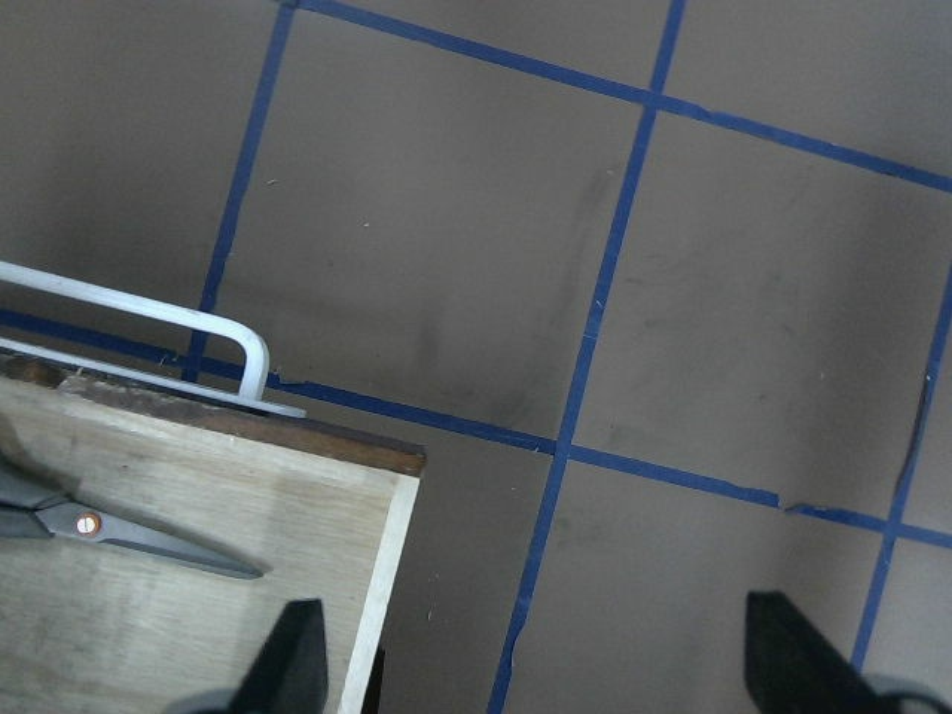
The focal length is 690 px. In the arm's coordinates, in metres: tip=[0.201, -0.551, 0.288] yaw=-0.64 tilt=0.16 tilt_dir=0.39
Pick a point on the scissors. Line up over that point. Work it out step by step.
Scissors: pixel (34, 512)
Going straight down, the gripper lands at: (465, 462)
Error right in the image ≈ -0.201 m
Error up in the image ≈ -0.003 m
Image right, in the arm's axes = (cos(yaw), sin(yaw)) = (cos(-0.64), sin(-0.64)) = (0.802, -0.597)
Image up, in the arm's axes = (-sin(yaw), cos(yaw)) = (0.597, 0.802)
Move = error right · image right + error up · image up = -0.201 · (0.802, -0.597) + (-0.003) · (0.597, 0.802) = (-0.163, 0.118) m
Target = tip + move = (0.201, -0.551) + (-0.163, 0.118) = (0.038, -0.433) m
Distance to move = √((-0.163)² + 0.118²) = 0.201 m
Lined up before the move (within 0.02 m)? 0.201 ≥ 0.02, so no
